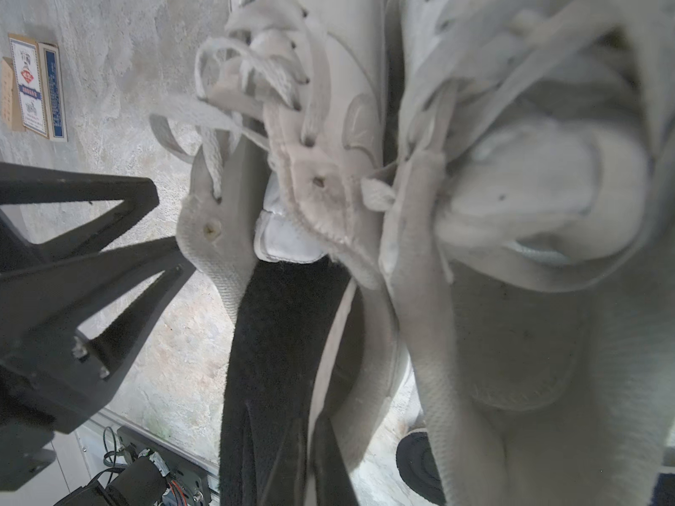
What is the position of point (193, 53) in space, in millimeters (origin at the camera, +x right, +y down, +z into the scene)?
(-120, -153, 230)

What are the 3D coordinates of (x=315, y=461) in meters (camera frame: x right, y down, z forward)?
(-0.006, 0.052, 0.073)

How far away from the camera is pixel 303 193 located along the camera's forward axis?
0.08m

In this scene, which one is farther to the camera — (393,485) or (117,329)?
(393,485)

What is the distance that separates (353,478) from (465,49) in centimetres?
30.9

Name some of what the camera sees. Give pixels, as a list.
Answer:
- fuzzy black insole (278, 329)

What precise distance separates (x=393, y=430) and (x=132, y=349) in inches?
7.97

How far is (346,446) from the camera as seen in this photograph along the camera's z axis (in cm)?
9.8

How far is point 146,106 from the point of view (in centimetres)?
26.3

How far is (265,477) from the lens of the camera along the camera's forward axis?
0.278ft

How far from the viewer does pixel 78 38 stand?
0.912 ft

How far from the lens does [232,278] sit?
106 mm

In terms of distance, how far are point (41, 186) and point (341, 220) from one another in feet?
0.47

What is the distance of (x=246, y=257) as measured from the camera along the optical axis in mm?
107

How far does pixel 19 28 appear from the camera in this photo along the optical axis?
1.025 ft

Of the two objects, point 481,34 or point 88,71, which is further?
point 88,71

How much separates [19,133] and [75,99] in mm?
169
